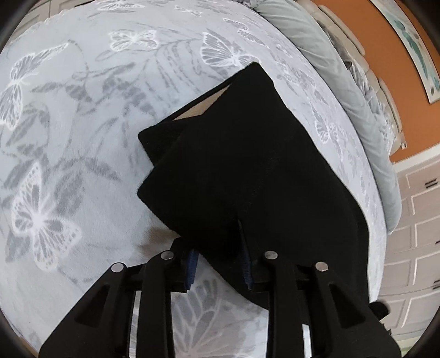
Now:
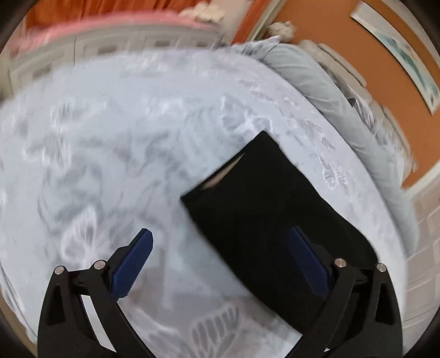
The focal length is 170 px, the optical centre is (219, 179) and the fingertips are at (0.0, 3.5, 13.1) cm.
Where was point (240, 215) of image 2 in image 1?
[220, 159]
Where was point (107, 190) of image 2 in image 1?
[54, 138]
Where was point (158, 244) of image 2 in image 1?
[112, 198]
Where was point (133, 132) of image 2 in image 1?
[91, 65]
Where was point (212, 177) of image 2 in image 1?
[186, 108]
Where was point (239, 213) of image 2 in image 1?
[219, 156]
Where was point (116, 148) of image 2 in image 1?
[69, 86]
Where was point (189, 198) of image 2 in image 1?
[150, 134]
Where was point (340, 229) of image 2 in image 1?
[333, 188]
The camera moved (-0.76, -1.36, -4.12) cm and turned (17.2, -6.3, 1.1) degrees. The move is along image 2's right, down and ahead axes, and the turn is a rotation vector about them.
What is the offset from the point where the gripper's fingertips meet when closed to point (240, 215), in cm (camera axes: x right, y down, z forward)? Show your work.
Match in image 1: (220, 159)
Lens distortion: small
Corrected for the turn = (220, 159) rotated by (-17.2, 6.3, -1.1) degrees = (239, 210)
Disparity in y = 210 - 215 = -5 px, too small to triangulate
Estimated depth ≈ 18.7 cm
Right of the camera ≈ 2.4 cm
Down from the camera ≈ 4.1 cm
Offset = (right, down, depth) - fingertips = (2.4, 4.1, 18.7) - (0.0, 3.5, 13.1) = (2.4, 0.6, 5.6) cm
Is that point where the fingertips would close? no
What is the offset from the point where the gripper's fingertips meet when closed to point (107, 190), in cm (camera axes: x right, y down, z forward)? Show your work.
Match in image 1: (54, 138)
Lens distortion: too large to triangulate
Estimated depth ≈ 14.0 cm
Right of the camera ≈ -10.9 cm
Down from the camera ≈ 1.2 cm
Offset = (right, down, depth) - fingertips = (-10.9, 1.2, 14.0) - (0.0, 3.5, 13.1) = (-10.9, -2.3, 0.9) cm
Is that point where the fingertips would close? no
